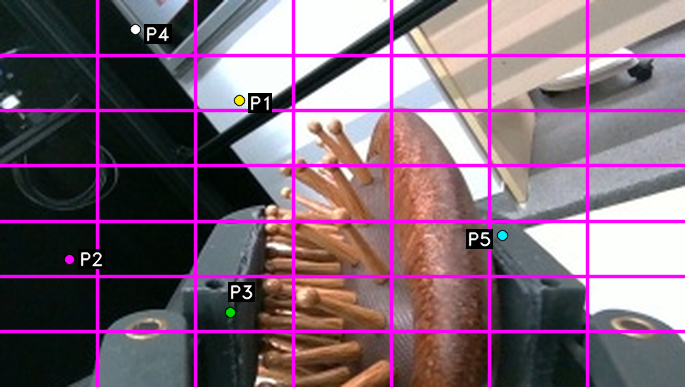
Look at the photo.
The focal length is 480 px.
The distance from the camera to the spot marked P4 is 50.8 inches.
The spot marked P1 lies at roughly 61.1 inches from the camera.
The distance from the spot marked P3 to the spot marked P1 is 60.8 inches.
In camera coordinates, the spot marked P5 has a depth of 3.7 inches.
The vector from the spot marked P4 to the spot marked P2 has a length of 25.8 inches.
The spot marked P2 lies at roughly 50.5 inches from the camera.
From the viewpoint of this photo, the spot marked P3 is 2.9 inches away.
